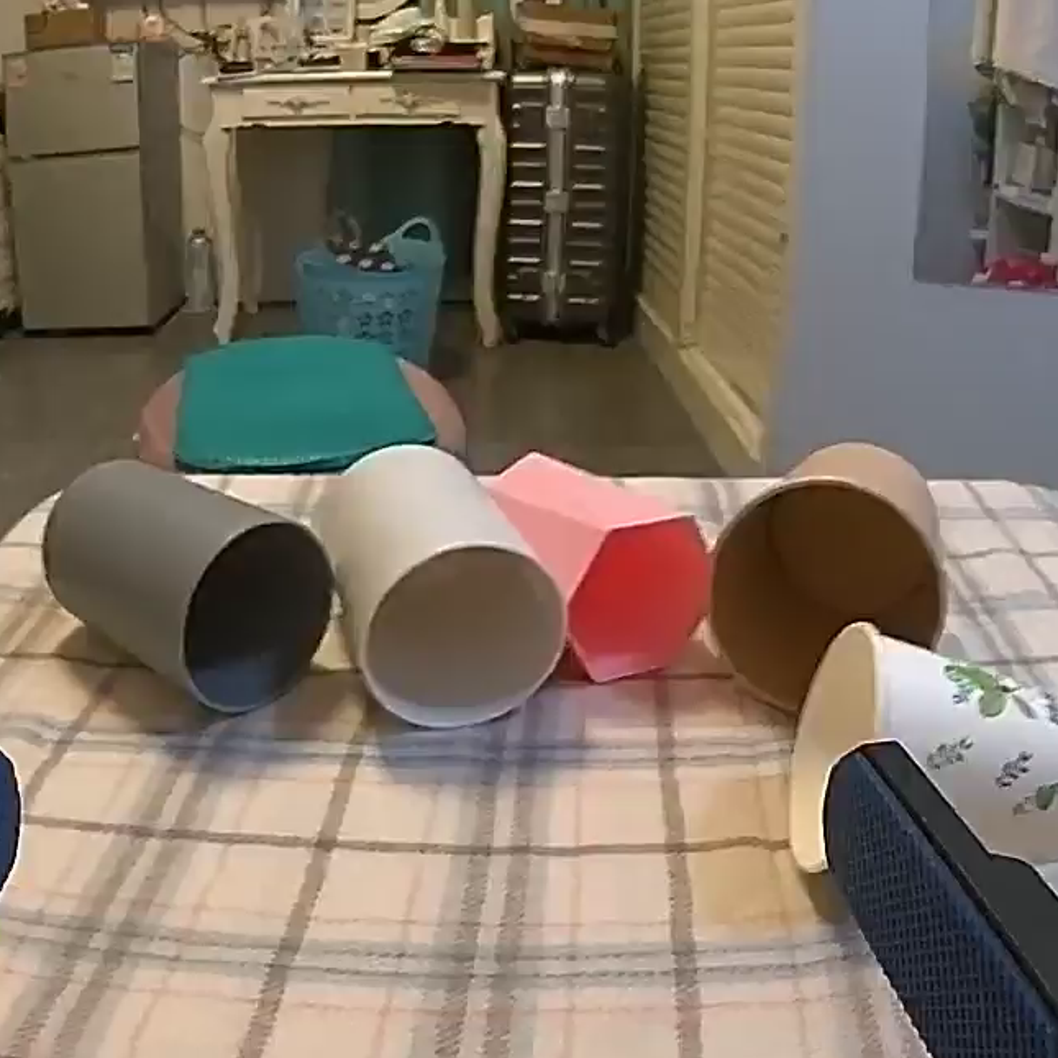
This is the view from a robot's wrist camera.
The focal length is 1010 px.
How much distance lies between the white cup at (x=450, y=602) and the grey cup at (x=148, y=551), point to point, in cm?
10.4

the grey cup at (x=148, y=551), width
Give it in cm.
6.4

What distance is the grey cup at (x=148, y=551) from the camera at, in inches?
13.3

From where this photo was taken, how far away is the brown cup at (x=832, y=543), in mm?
346

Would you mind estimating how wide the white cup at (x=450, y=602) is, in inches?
2.6

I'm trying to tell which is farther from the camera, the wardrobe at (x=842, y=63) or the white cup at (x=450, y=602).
wardrobe

